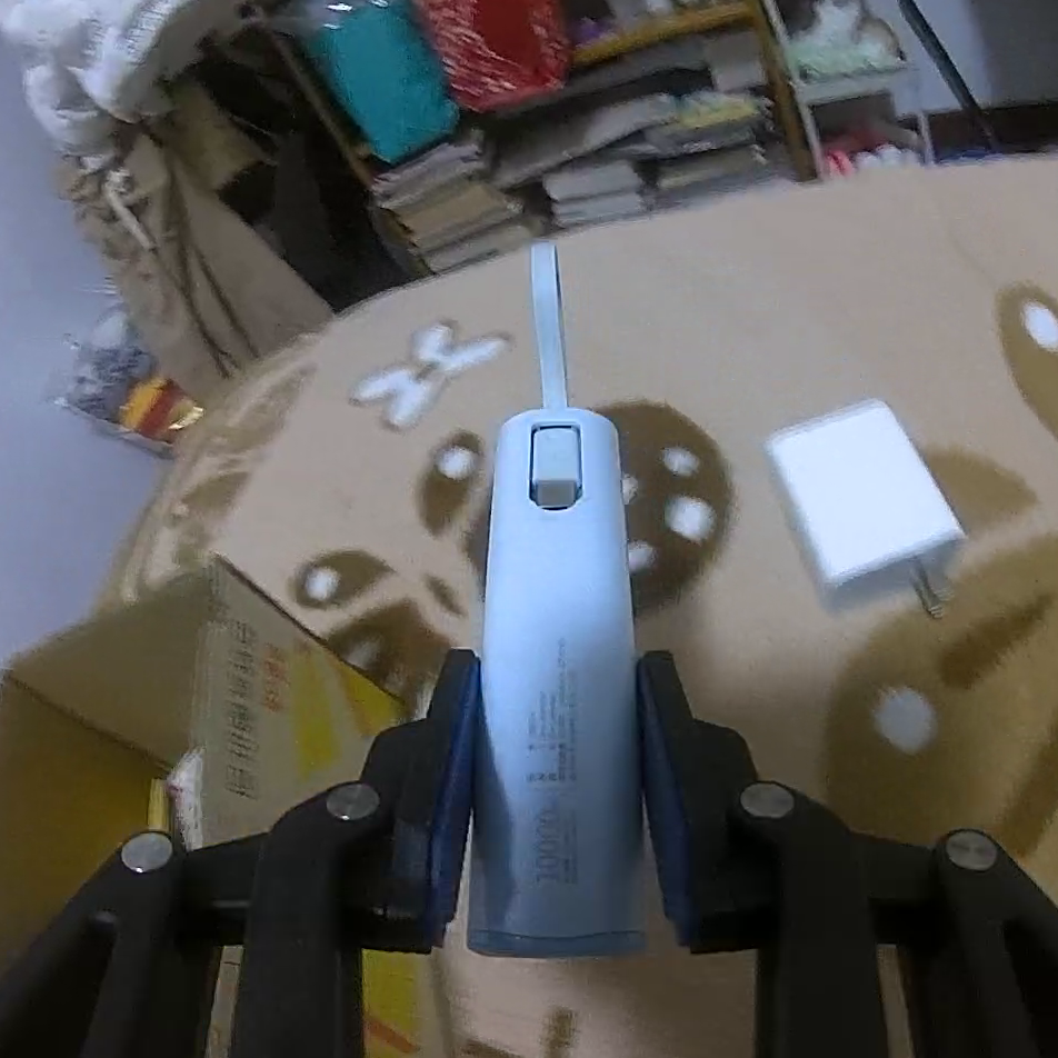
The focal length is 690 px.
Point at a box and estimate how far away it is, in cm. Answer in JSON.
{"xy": [112, 758], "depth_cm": 24.6}
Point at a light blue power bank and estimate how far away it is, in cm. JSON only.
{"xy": [555, 680], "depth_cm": 10.6}
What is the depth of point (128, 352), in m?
1.02
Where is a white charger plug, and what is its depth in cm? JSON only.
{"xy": [865, 502], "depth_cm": 21.0}
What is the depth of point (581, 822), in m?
0.09
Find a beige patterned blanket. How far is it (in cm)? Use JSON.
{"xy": [1057, 647], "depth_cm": 17.2}
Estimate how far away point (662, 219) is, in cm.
42.6
